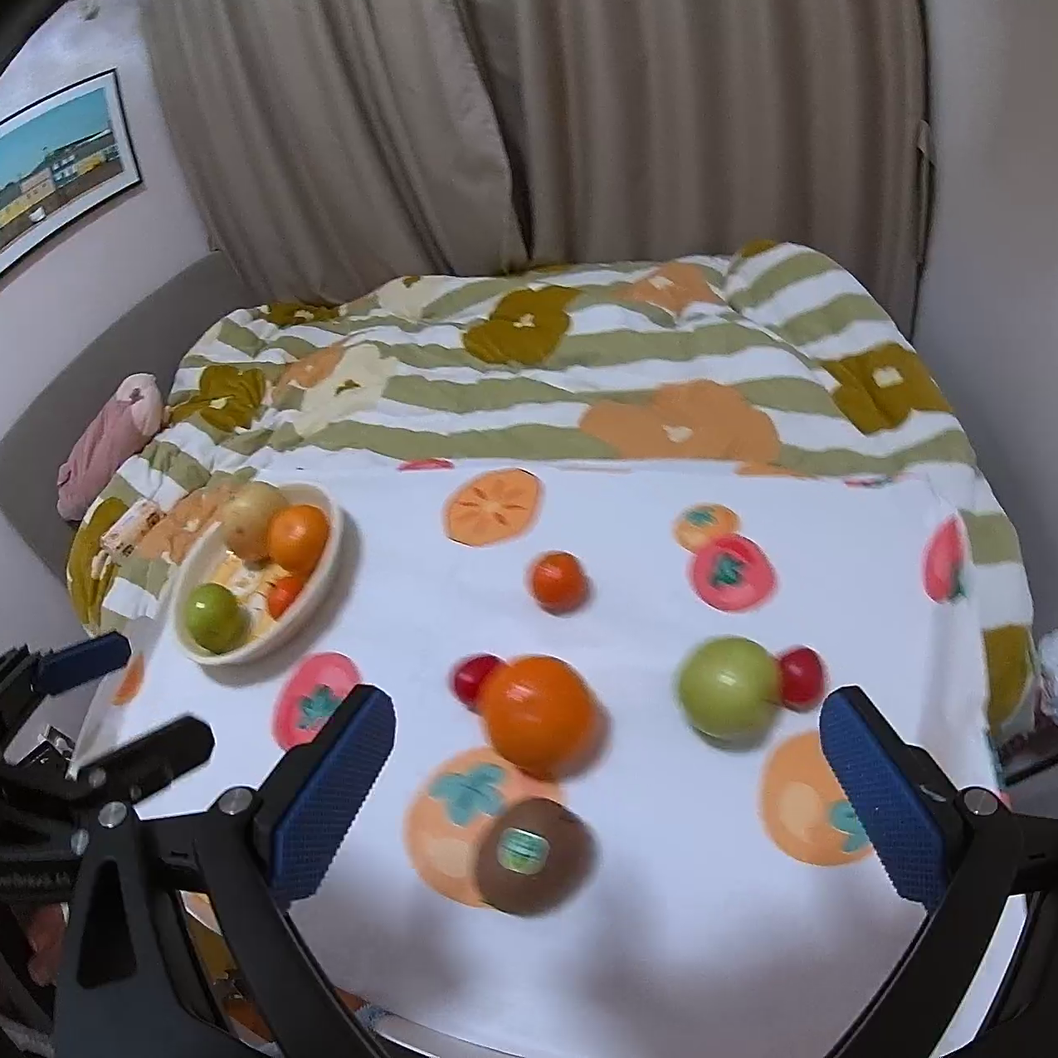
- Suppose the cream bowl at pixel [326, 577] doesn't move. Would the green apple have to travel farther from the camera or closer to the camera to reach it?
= farther
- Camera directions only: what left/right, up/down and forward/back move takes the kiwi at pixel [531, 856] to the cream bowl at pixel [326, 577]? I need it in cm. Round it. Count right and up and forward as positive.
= (-18, 12, 15)
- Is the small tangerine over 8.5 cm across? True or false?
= False
